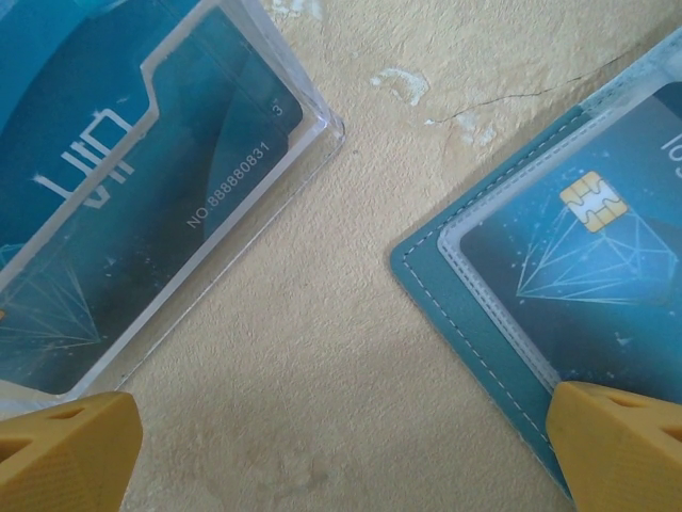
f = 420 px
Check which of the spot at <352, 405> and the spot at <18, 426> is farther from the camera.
The more distant is the spot at <352, 405>.
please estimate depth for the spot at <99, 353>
About 10.5 centimetres from the camera.
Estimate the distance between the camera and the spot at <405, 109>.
Maybe 11.0 centimetres.
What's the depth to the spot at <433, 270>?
It's 10.2 centimetres away.
